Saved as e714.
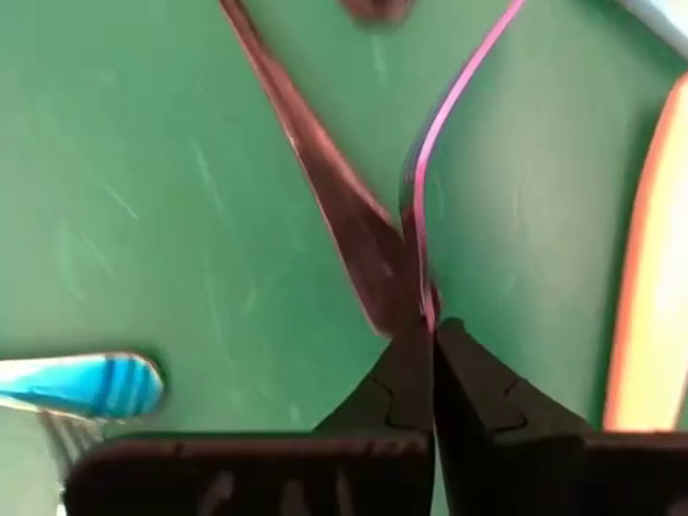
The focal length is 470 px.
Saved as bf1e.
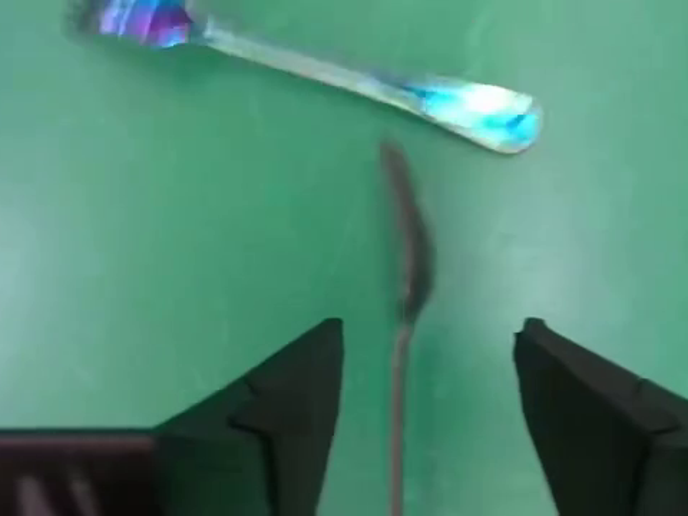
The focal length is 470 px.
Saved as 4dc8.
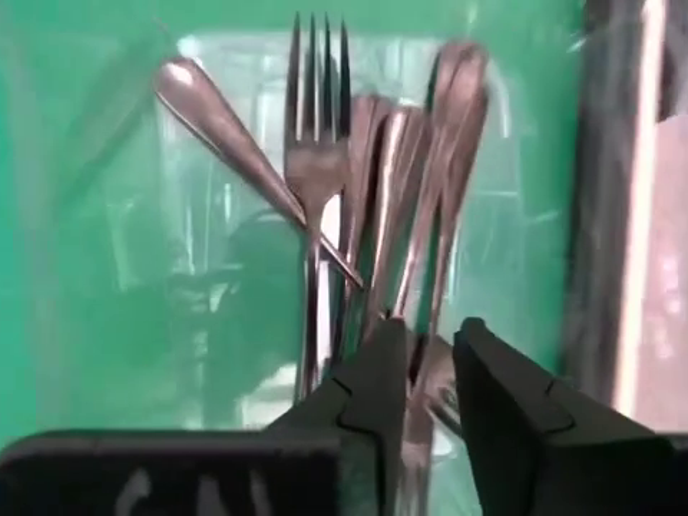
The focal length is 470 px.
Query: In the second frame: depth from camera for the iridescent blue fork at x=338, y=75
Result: 7.5 inches
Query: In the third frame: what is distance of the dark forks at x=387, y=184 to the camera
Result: 7.2 inches
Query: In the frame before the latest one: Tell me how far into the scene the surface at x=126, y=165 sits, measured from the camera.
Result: 7.9 inches
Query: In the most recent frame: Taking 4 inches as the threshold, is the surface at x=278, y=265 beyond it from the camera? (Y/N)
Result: Y
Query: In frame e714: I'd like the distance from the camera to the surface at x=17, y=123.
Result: 6.0 inches
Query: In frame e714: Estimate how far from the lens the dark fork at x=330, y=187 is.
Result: 5.2 inches
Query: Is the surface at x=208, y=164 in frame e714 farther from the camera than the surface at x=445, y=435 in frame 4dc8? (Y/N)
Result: N
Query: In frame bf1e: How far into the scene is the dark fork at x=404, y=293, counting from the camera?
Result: 7.0 inches
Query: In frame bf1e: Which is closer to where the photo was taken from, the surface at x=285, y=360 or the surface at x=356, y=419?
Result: the surface at x=285, y=360
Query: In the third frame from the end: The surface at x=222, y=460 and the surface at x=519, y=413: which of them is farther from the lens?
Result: the surface at x=519, y=413
